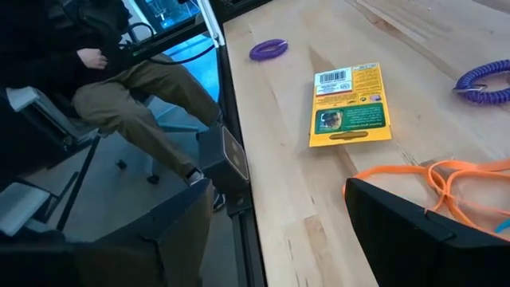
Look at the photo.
How much lateral travel brings the tool tip in line with the box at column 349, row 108?
A: 7.6 cm right
B: 7.6 cm left
A
how far is the box in front of gripper along the direction its pointing
A: 1.5 cm
B: 15.3 cm
C: 7.1 cm
D: 3.3 cm
B
